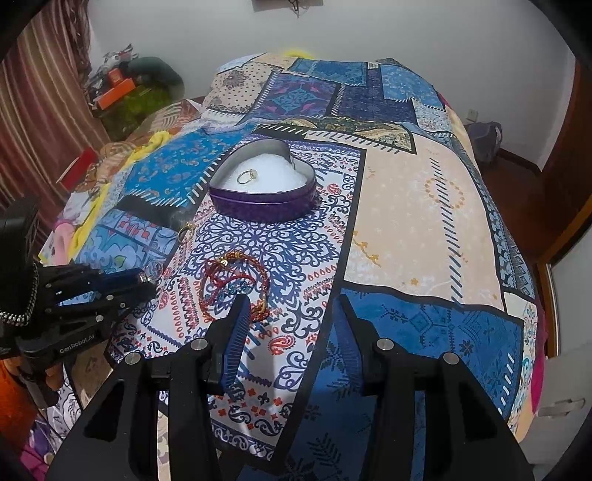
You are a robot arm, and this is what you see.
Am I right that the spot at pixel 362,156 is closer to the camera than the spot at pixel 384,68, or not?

yes

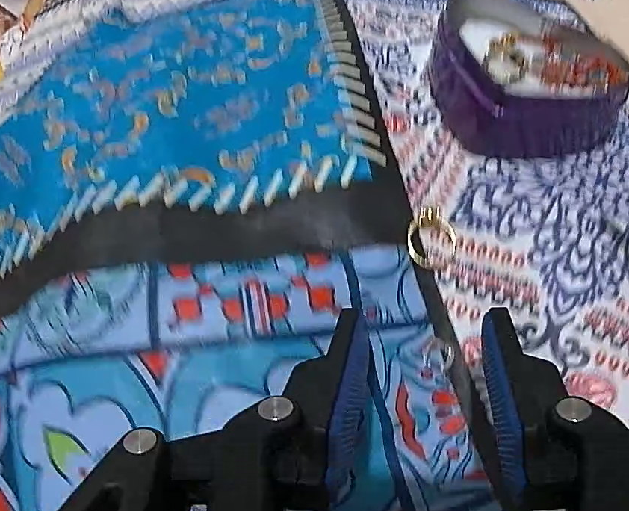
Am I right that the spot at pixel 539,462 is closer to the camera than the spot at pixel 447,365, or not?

yes

